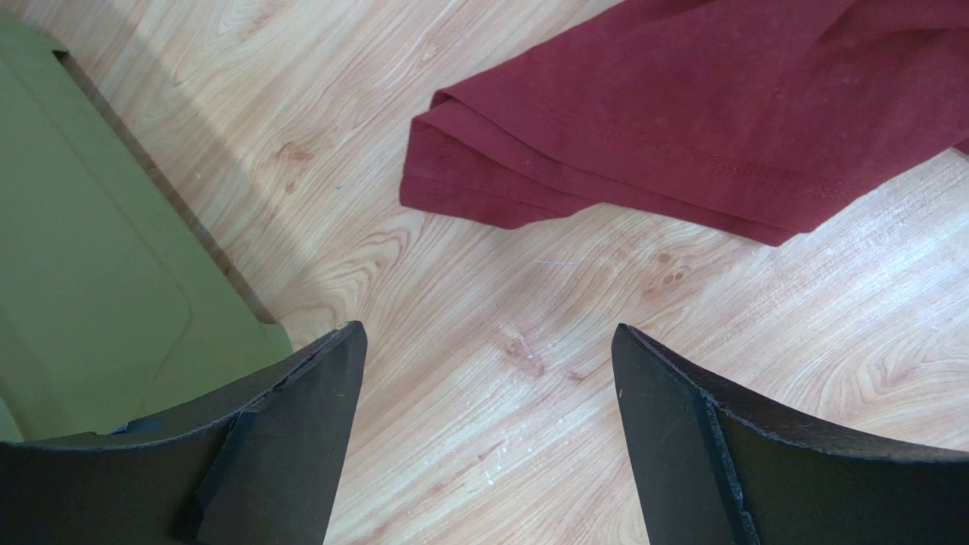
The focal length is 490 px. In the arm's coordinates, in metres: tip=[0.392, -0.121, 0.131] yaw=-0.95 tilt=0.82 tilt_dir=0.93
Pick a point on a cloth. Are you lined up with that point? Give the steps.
Cloth: pixel (721, 114)
Where the gripper would land if lowered straight down: (558, 291)
Gap right in the picture ≈ 0.074 m
Gap up in the picture ≈ 0.087 m
Picture right, in the arm's axes = (cos(yaw), sin(yaw)) = (cos(-0.95), sin(-0.95)) = (0.582, -0.813)
Picture up, in the arm's axes = (-sin(yaw), cos(yaw)) = (0.813, 0.582)
Move = gap right * picture right + gap up * picture up = 0.074 * (0.582, -0.813) + 0.087 * (0.813, 0.582) = (0.114, -0.010) m
Goal = tip + move = (0.392, -0.121) + (0.114, -0.010) = (0.506, -0.131) m
Distance to move = sqrt(0.114^2 + (-0.010)^2) = 0.114 m
Lined up (within 0.02 m)? 0.114 >= 0.02, so no
